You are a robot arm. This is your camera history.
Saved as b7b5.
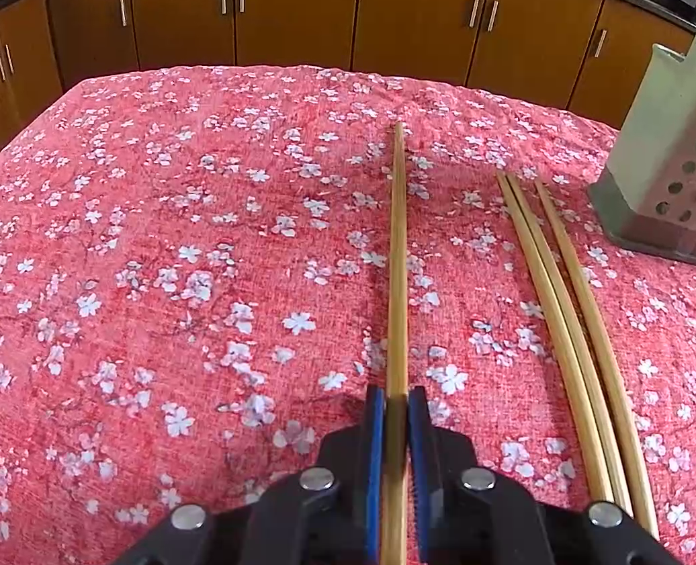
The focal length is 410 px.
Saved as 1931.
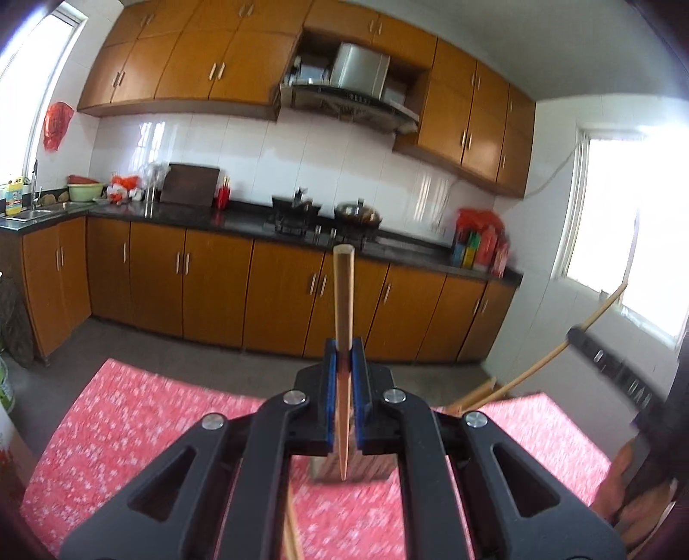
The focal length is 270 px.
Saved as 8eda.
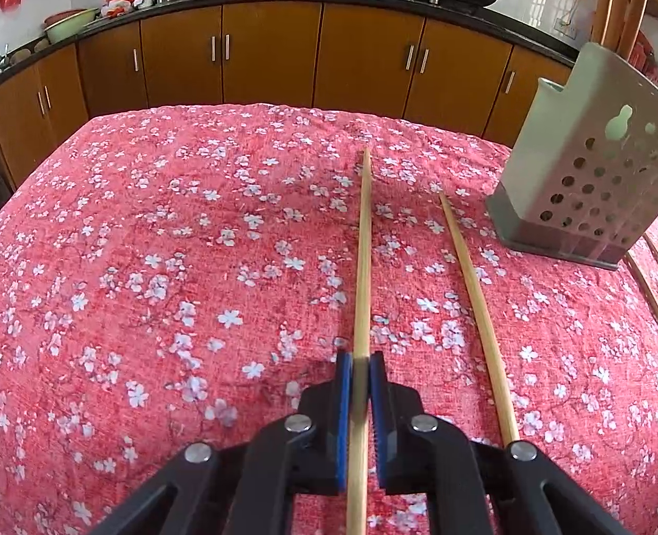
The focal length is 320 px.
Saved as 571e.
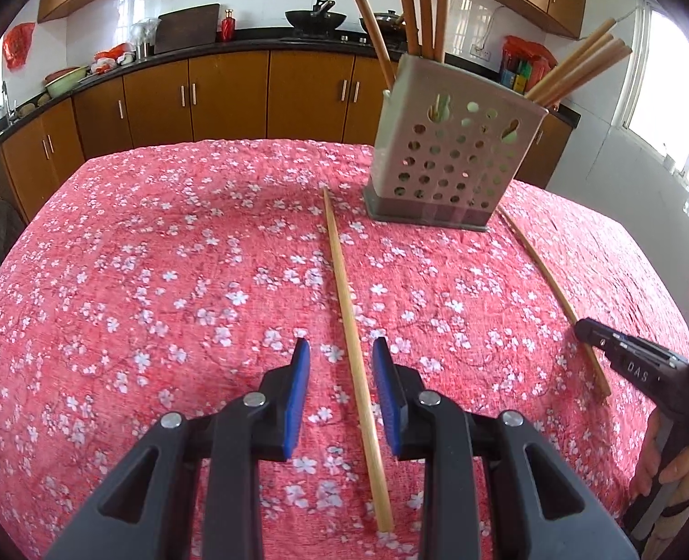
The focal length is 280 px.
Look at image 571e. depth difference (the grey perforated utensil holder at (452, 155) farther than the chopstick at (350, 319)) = 1.2 inches.
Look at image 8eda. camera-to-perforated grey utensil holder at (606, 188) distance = 5.3 inches.
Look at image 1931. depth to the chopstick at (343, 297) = 3.9 inches.
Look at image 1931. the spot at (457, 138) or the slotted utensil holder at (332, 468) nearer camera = The slotted utensil holder at (332, 468).
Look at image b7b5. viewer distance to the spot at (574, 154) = 9.5 inches.
